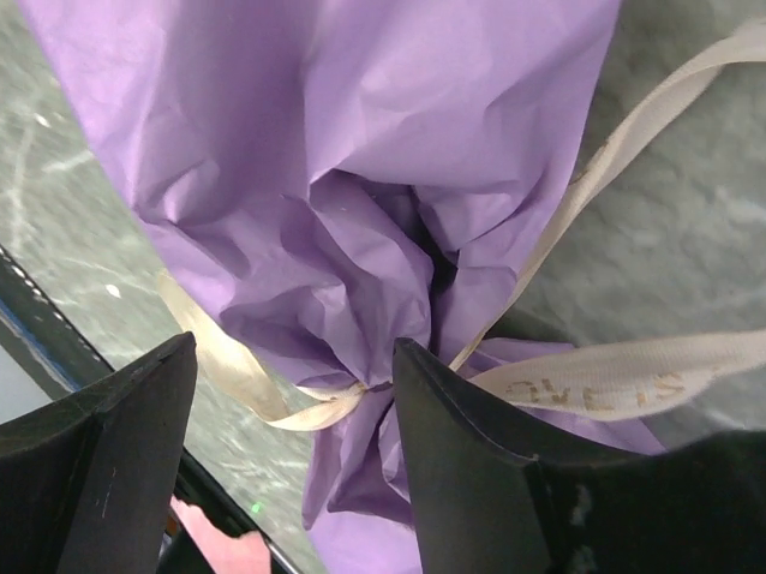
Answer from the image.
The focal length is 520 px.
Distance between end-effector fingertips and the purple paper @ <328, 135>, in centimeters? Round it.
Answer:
6 centimeters
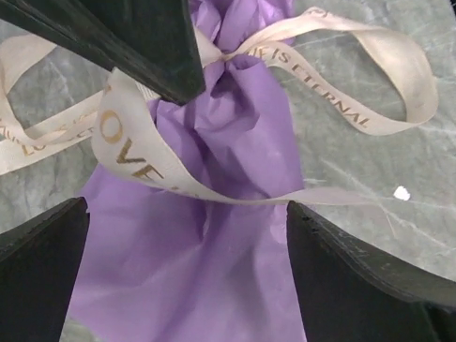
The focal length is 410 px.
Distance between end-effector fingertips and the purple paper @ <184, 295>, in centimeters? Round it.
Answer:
8 centimeters
